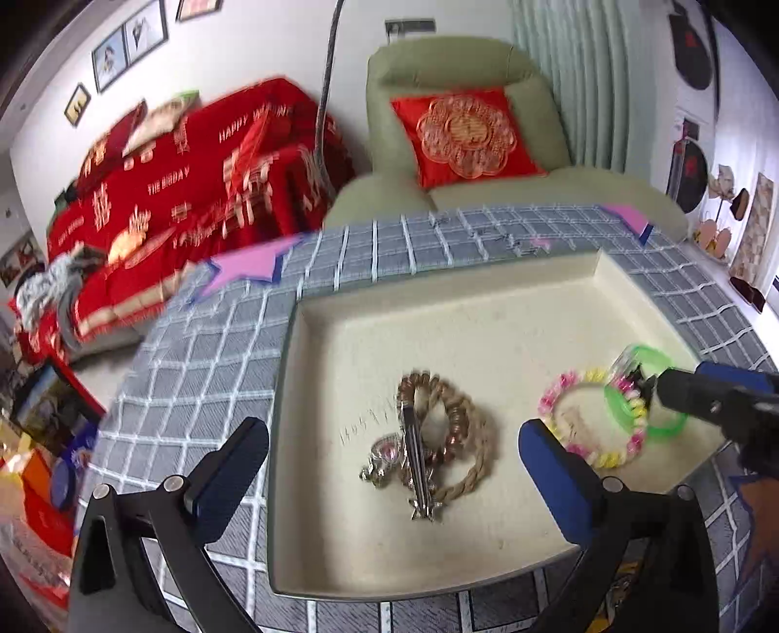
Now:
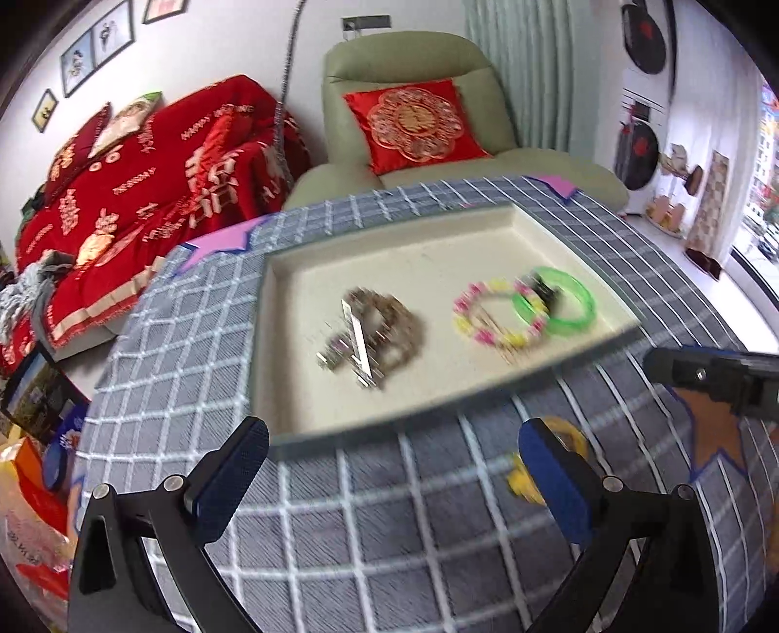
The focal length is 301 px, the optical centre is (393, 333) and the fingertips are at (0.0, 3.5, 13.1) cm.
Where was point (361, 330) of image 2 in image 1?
[418, 441]
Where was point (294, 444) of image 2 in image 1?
[327, 598]
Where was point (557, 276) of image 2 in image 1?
[652, 357]
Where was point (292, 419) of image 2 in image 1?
[324, 556]
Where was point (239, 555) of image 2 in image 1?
out of view
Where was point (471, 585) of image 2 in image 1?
out of view
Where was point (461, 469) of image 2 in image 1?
[524, 619]
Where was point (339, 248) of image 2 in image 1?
[389, 297]
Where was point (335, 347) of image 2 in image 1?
[382, 456]
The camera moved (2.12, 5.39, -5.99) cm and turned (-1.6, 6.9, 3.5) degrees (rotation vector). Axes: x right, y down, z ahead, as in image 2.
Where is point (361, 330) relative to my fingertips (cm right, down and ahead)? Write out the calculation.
Match in image 1: (418, 441)
Lens distortion: small
With the camera's turn undone = (418, 441) rotated by (1.6, -6.9, -3.5) degrees = (388, 431)
Shift in y = 431 - 330 = 101 px
Pixels from centre = 431 - 333 = 98 px
Depth = (focal length * move down - pixels from centre * move ahead) / shift = (301 * 5.39 - 98 * (-5.99)) / 101 = (1622.39 - (-587.02)) / 101 = 2209.41 / 101 = 21.9 cm
Right of the camera = (x - centre x) * depth / focal length = (361 - 393) * 21.9 / 301 = -2.3 cm
Down from the camera = (y - centre y) * depth / focal length = (330 - 333) * 21.9 / 301 = -0.2 cm
Offset = (right, down, depth) - fingertips = (-2.3, -0.2, 21.9) - (0.0, 3.5, 13.1) = (-2.3, -3.7, 8.8) cm
Would the fingertips close on that exact spot? no
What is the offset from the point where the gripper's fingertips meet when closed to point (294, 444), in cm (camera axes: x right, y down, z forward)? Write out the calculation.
Match in image 1: (327, 598)
Lens distortion: too large to triangulate
Depth ≈ 15.2 cm
Right of the camera ≈ -5.4 cm
Down from the camera ≈ 6.2 cm
Offset = (right, down, depth) - fingertips = (-5.4, 6.2, 15.2) - (0.0, 3.5, 13.1) = (-5.4, 2.7, 2.1) cm
Would the fingertips close on that exact spot? no
